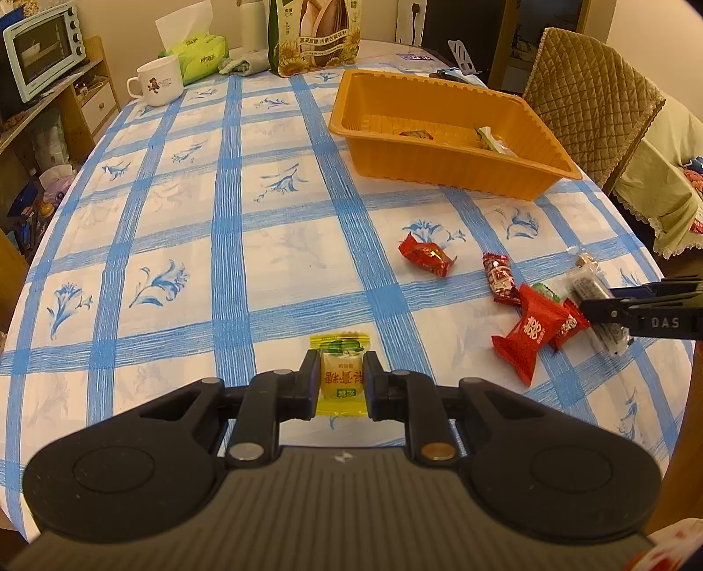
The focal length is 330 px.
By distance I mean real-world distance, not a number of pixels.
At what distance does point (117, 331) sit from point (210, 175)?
205mm

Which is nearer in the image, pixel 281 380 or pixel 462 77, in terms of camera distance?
pixel 281 380

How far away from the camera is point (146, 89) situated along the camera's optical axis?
0.450 m

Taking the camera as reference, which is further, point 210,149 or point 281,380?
point 210,149

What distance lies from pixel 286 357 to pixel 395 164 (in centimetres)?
21.6

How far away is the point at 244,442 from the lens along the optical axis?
63 millimetres

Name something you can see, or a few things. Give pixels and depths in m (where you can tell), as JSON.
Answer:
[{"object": "big seed bag", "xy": [314, 32], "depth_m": 0.494}, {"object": "toaster oven", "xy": [42, 45]}, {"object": "green tissue pack", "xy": [200, 59], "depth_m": 0.530}, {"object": "yellow candy", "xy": [340, 374], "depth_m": 0.145}, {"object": "mug", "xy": [158, 81], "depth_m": 0.443}]

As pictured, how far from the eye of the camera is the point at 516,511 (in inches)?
1.53

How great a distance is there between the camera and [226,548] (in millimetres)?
34

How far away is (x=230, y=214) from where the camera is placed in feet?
0.996

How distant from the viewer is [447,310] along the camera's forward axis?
24.6 cm

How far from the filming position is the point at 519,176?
298mm

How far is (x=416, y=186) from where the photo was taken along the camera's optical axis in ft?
1.102

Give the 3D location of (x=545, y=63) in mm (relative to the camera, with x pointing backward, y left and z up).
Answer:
(-697, -620, 658)

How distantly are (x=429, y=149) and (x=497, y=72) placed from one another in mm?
2911

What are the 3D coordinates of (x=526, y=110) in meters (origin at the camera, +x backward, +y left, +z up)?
(-0.369, -0.261, 0.238)

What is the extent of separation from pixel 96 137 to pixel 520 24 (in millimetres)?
4164

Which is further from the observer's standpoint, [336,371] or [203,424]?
[336,371]
